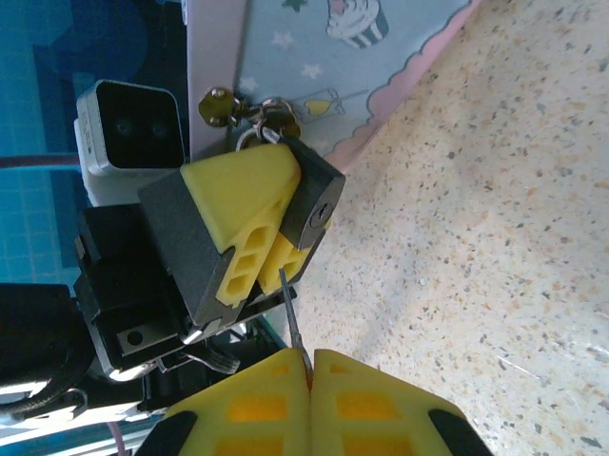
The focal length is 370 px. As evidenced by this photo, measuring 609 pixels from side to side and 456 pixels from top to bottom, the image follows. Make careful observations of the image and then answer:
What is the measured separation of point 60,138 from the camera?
638 millimetres

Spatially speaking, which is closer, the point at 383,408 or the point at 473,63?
the point at 383,408

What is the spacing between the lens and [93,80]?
2.117 feet

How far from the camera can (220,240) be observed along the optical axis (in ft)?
0.38

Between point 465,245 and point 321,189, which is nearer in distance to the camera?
point 321,189

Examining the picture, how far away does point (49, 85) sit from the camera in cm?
62.4

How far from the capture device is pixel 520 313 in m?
0.13

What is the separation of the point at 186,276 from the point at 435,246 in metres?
0.11

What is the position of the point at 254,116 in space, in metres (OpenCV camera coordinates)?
(-0.018, -0.040, 0.129)

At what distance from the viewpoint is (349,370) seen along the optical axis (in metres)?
0.08

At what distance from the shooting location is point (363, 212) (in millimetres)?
233

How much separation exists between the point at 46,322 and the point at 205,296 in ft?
0.37

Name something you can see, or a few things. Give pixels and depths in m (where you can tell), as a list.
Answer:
- thin key (290, 306)
- dark padlock (313, 199): 0.124 m

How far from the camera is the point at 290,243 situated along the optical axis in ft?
0.46

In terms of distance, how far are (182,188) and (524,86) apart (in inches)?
4.74

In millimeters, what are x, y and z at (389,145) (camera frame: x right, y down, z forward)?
(45, -46, 200)

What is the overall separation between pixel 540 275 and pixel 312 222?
0.08 metres

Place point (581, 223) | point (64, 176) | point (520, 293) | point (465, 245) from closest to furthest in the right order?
1. point (581, 223)
2. point (520, 293)
3. point (465, 245)
4. point (64, 176)
